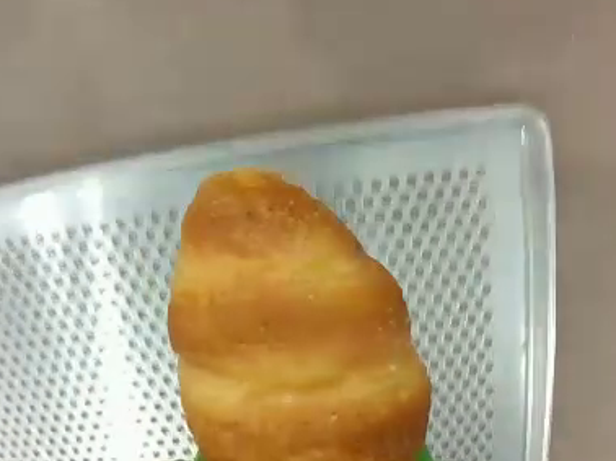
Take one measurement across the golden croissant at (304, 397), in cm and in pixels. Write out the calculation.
True size ≈ 4.5 cm
Opposite edges: (188, 424), (426, 369)
Size in the image = √((426 − 188)² + (424 − 369)²) = 244 px
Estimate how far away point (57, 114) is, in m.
0.238
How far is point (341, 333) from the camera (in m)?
0.097
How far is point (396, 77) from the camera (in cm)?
24.3
